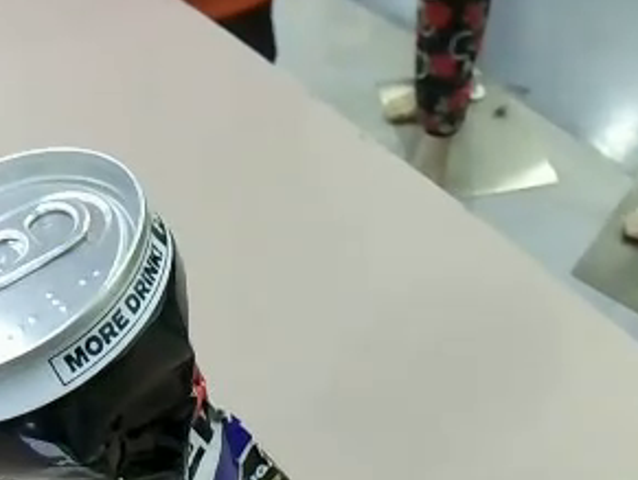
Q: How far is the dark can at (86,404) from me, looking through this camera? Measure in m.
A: About 0.107 meters.
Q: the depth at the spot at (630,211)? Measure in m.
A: About 1.579 meters.
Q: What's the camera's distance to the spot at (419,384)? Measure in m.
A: 0.257 meters.
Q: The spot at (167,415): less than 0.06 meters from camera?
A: no
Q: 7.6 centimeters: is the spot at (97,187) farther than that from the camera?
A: yes
